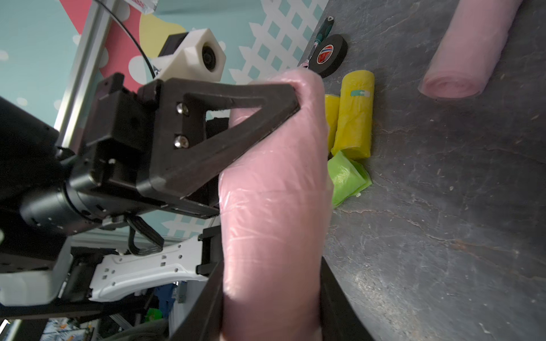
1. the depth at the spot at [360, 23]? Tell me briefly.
Roughly 15.8in.
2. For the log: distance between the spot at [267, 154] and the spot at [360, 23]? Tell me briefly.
Somewhere around 17.8in.
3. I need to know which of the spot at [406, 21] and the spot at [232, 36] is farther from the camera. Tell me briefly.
Probably the spot at [232, 36].
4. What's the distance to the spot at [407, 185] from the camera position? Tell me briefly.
9.9in.
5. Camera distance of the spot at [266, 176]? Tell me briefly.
3.6in, roughly.
